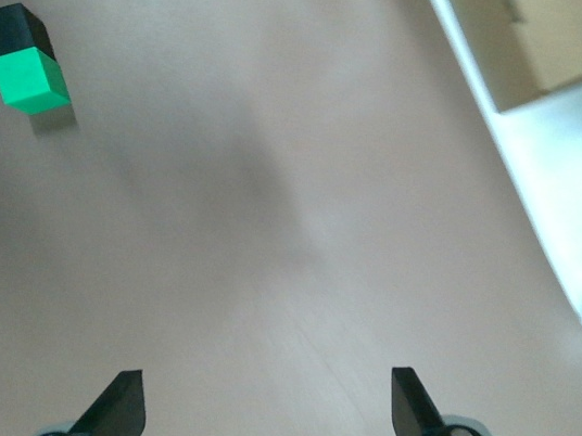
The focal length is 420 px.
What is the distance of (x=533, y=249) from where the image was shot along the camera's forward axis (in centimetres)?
36.2

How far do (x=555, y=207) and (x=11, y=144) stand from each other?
463 mm

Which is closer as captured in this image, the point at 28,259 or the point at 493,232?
the point at 28,259

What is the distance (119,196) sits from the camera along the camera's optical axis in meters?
0.34

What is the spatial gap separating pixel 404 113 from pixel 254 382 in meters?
0.26

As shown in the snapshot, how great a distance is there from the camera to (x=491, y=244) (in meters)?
0.36

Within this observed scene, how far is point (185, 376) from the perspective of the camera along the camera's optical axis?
1.119 ft

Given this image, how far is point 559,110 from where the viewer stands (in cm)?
36.9

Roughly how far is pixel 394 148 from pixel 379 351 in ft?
0.57

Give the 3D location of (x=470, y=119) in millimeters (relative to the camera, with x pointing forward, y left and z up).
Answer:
(363, -156, 86)

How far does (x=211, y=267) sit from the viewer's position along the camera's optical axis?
0.35 meters

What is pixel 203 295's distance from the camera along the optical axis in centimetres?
34.5

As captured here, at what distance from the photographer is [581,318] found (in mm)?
364

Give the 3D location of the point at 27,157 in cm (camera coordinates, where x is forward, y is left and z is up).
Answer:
(34.1, 21.4, 4.9)

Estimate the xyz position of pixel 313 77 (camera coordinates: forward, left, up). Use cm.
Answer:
(35.8, -1.9, 11.9)

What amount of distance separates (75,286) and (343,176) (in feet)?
0.78

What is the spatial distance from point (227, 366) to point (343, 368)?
96mm

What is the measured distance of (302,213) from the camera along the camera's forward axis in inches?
13.88

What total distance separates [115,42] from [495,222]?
356 millimetres
